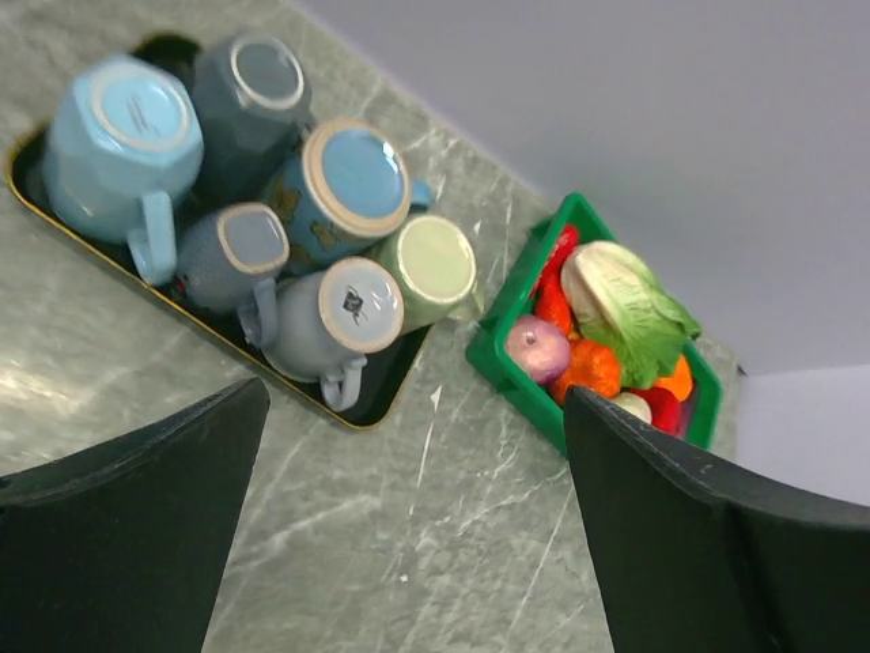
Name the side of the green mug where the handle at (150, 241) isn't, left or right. right
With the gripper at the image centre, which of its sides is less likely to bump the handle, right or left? right
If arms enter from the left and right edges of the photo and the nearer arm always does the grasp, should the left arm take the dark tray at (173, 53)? yes
